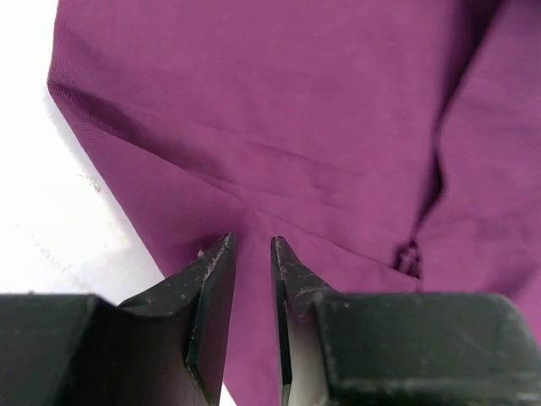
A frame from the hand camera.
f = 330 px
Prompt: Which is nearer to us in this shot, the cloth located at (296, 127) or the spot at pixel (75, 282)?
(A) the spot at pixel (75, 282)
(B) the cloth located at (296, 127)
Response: A

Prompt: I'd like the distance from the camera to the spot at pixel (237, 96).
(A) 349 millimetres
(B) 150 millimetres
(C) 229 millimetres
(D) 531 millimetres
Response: B

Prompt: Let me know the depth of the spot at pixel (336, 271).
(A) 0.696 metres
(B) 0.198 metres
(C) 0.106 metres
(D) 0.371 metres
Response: B

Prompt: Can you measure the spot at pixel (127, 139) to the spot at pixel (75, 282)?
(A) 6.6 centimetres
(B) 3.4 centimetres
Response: A

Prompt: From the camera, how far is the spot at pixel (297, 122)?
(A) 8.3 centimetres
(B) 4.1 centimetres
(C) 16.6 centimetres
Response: C

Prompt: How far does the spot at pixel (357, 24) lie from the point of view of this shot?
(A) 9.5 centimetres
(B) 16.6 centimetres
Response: B

